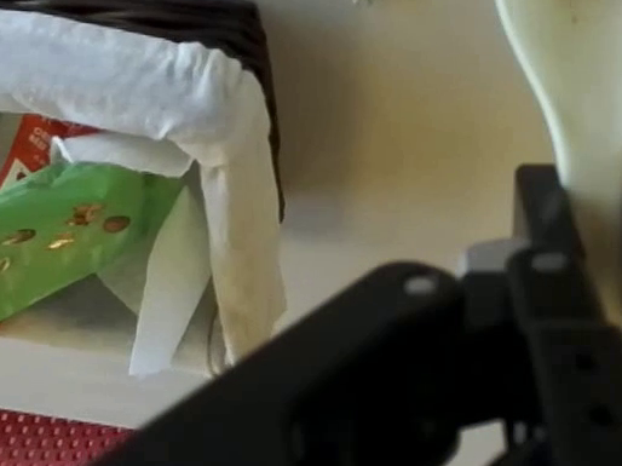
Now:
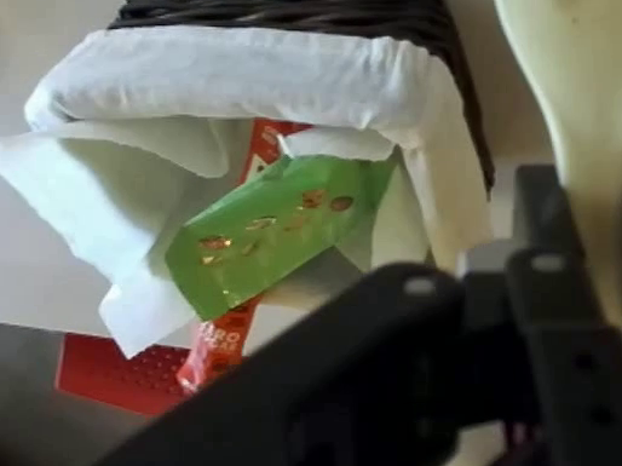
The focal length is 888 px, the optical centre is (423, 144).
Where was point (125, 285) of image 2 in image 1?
out of view
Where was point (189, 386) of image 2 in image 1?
out of view
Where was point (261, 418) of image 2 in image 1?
on the gripper
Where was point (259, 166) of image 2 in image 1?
[20, 173]
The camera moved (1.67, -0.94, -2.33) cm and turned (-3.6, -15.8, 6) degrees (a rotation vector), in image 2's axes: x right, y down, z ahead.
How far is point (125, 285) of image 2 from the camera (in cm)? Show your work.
Same point in image 1: out of view, so can't triangulate
Depth by eye ≈ 40.3 cm
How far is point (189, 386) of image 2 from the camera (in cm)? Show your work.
Same point in image 1: out of view, so can't triangulate
Depth by eye ≈ 46.0 cm
